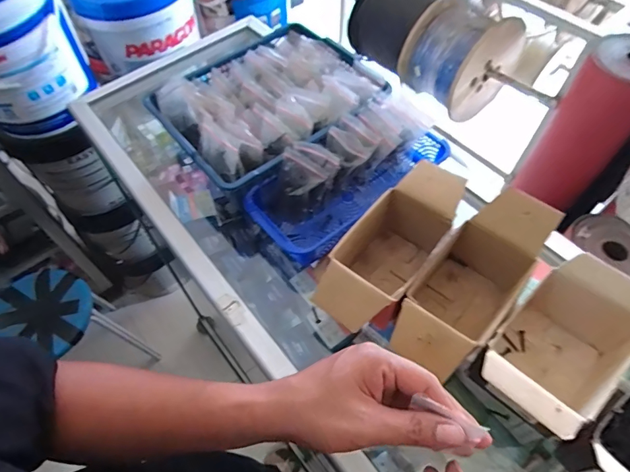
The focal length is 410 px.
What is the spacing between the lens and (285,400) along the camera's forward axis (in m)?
0.296

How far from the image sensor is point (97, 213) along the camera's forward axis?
1.191m

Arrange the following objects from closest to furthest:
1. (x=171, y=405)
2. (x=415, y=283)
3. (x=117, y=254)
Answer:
(x=171, y=405) → (x=415, y=283) → (x=117, y=254)

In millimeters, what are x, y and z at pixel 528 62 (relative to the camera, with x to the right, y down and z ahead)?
(914, -744, 1879)

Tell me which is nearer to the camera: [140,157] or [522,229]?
[522,229]

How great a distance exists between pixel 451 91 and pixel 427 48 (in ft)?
0.596

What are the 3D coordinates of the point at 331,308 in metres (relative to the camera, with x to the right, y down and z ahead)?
(0.016, 0.077, 0.437)

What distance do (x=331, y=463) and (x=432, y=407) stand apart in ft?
3.618

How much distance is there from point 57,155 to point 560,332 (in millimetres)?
1084

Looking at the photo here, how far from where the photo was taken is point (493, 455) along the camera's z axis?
1.321ft

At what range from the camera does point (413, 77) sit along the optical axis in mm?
1516

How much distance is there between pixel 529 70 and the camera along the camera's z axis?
6.237ft

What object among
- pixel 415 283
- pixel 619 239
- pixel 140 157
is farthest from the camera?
pixel 619 239

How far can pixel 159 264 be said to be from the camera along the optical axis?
152.3 centimetres

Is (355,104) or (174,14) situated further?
(174,14)

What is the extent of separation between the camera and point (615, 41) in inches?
45.44

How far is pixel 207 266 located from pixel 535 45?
1.877m

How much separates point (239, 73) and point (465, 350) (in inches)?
19.96

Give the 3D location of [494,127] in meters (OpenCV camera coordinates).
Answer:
(0.827, -0.500, 2.001)

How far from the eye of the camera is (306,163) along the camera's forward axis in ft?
1.684

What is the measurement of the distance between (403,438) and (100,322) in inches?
47.67

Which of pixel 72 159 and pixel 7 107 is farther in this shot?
pixel 72 159

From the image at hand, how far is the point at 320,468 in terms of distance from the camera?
1.232m
